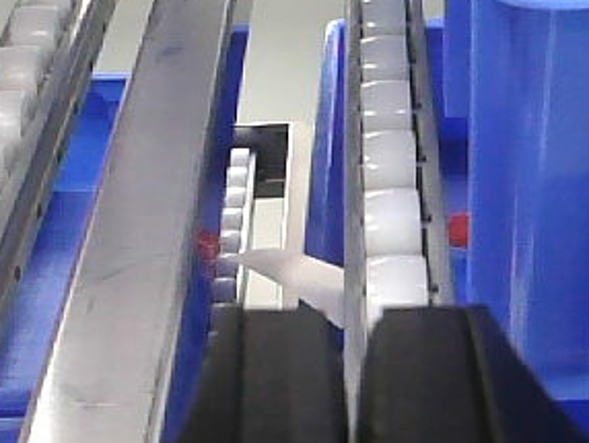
- What's the length of the vector from the flat steel rail seen at (184,116) to the surface at (388,427), in mm? Tell me briefly.
- Roughly 337 millimetres in a straight line.
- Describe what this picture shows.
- Dark gripper fingers point towards a rack of metal rails and white rollers, with blue plastic bins around and below it and a pale, pointed object between the rails.
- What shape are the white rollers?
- Short cylinders
- I want the one farther from the camera, the surface at (132,124) or the surface at (536,44). Tell me briefly.
- It would be the surface at (132,124).
- Which of the surface at (196,260) and the flat steel rail seen at (184,116) is at the front, depth-wise? Tell me briefly.
- The surface at (196,260) is in front.
- what is distance of the surface at (585,95) to the camera
Give it in mm. Tell me briefly.
- That's 229 millimetres.
